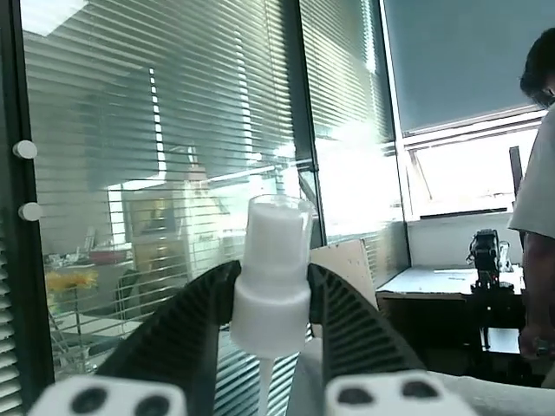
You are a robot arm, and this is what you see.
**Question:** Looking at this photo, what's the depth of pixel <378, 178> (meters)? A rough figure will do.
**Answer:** Approximately 2.05 meters

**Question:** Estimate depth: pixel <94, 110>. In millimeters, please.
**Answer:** Approximately 824 millimeters

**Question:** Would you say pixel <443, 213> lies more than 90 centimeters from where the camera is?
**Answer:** Yes

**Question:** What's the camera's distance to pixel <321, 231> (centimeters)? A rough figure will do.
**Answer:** Approximately 152 centimeters

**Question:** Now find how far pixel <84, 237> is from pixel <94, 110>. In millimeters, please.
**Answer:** Approximately 266 millimeters

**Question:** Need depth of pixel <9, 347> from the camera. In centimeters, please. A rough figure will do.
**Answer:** Approximately 66 centimeters

